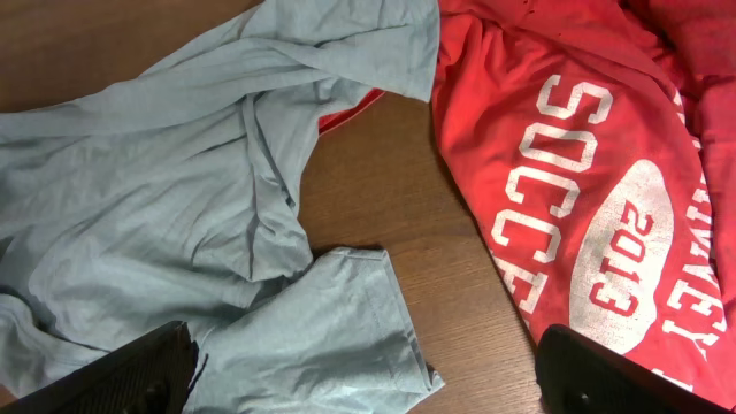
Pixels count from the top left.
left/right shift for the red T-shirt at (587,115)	right by 6 inches
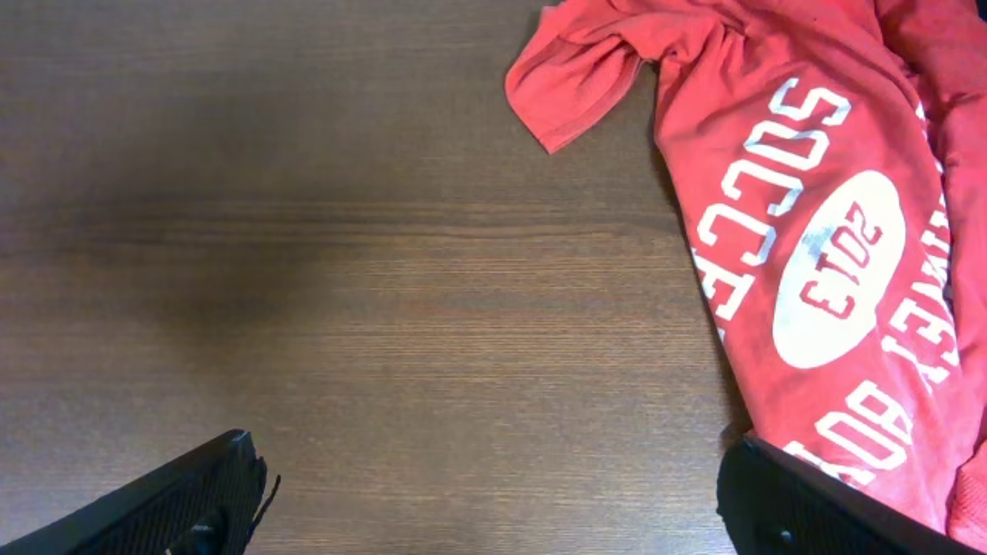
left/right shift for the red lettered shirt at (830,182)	right by 9 inches
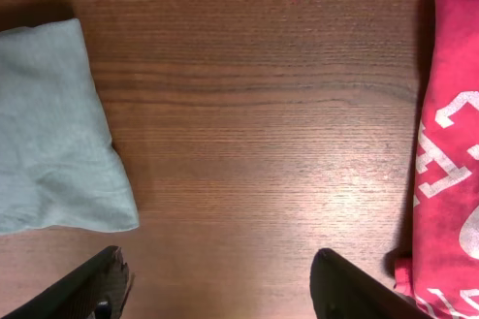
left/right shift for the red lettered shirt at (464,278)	right by 7 inches
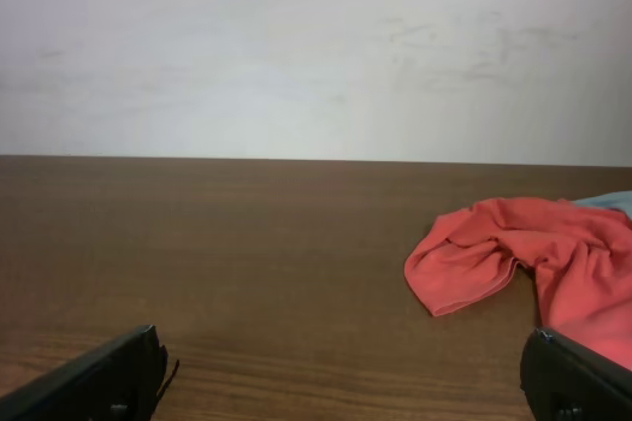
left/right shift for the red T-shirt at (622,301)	right by 9 inches
